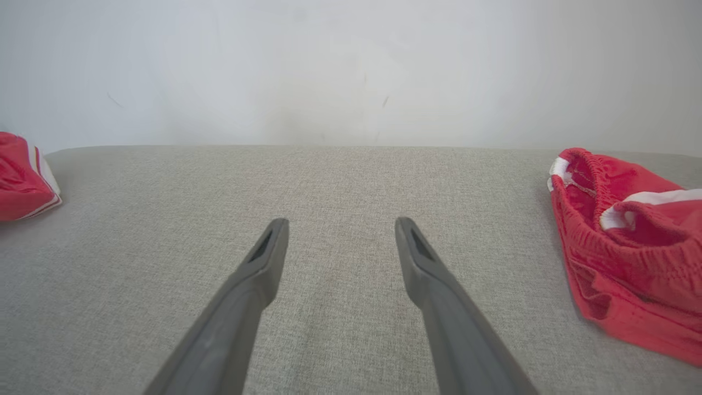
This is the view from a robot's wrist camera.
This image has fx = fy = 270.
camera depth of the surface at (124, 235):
9 inches
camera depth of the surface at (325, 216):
9 inches
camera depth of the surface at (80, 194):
11 inches
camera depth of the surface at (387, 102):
17 inches
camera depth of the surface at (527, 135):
16 inches
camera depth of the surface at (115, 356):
6 inches
